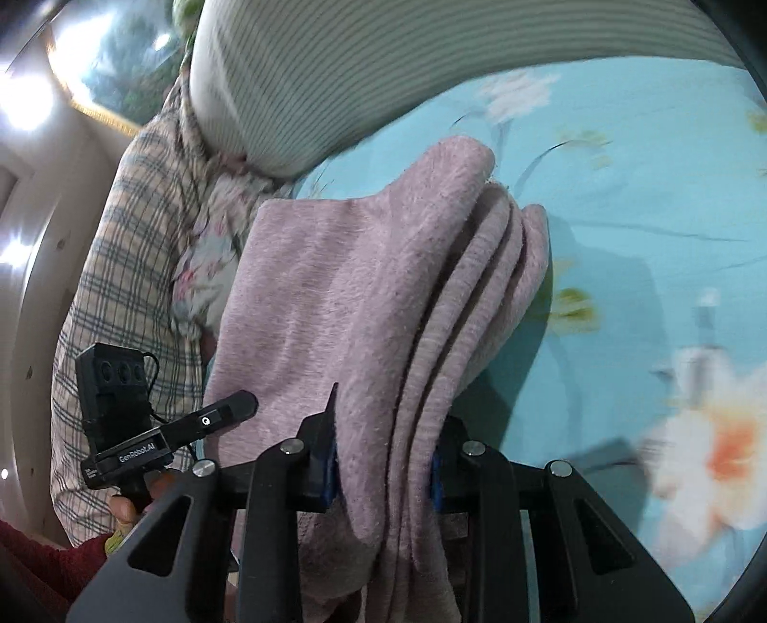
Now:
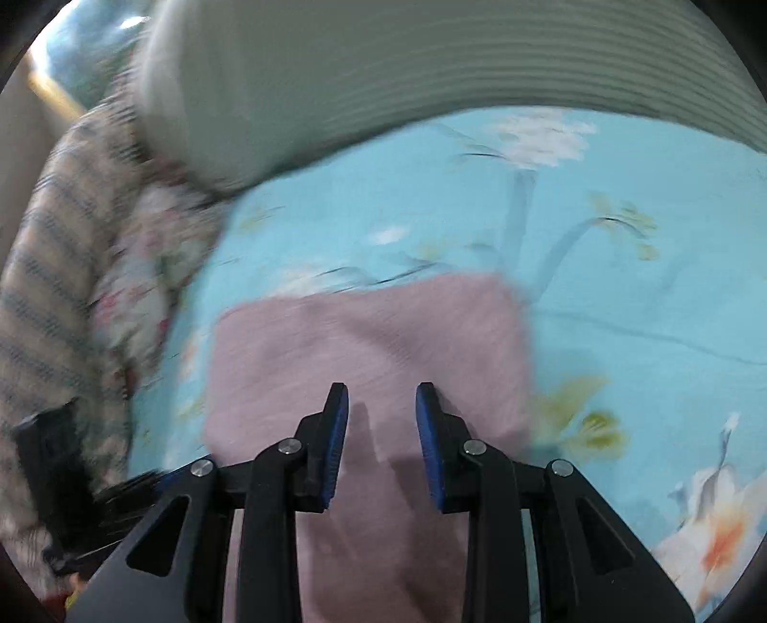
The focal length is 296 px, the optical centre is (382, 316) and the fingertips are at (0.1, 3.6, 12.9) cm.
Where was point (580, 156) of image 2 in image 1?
[546, 101]
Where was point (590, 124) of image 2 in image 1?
[554, 74]
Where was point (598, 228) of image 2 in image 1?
[558, 151]
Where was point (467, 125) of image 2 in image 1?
[463, 94]
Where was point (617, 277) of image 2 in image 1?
[575, 184]
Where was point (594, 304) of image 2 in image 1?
[555, 206]
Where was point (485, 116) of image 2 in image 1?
[476, 84]
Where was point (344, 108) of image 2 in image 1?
[369, 96]
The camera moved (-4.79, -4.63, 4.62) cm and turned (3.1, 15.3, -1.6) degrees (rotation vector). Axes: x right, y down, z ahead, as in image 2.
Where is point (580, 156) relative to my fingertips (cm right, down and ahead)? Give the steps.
Same point in image 1: (546, 101)
Lens distortion: large, but it has little effect on this depth
Corrected for the turn = (546, 101) rotated by (-3.1, -15.3, 1.6) degrees = (455, 147)
Shift in x = 455 - 580 = -125 px
Pixels from centre = 455 - 382 = 73 px
Depth = (focal length × move right - pixels from centre × move ahead) / shift = (296 × (-4.79) - 73 × 4.62) / (-125) = (-1417.84 - 337.26) / (-125) = -1755.1 / (-125) = 14.0 cm
Right of the camera ≈ 13.1 cm
Down from the camera ≈ -10.6 cm
Offset = (right, down, depth) - fingertips = (13.1, -10.6, 14.0) - (0.1, 3.6, 12.9) = (13.0, -14.2, 1.1) cm
Between the fingers? no
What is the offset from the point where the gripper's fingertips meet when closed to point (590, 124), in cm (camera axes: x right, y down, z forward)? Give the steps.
Same point in image 1: (554, 74)
Lens distortion: large, but it has little effect on this depth
Corrected for the turn = (554, 74) rotated by (-3.1, -15.3, 1.6) degrees = (462, 126)
Shift in x = 462 - 590 = -128 px
Pixels from centre = 462 - 382 = 80 px
Depth = (focal length × move right - pixels from centre × move ahead) / shift = (296 × (-4.79) - 80 × 4.62) / (-128) = (-1417.84 - 369.6) / (-128) = -1787.44 / (-128) = 14.0 cm
Right of the camera ≈ 15.2 cm
Down from the camera ≈ -14.1 cm
Offset = (right, down, depth) - fingertips = (15.2, -14.1, 14.0) - (0.1, 3.6, 12.9) = (15.1, -17.7, 1.1) cm
Between the fingers? no
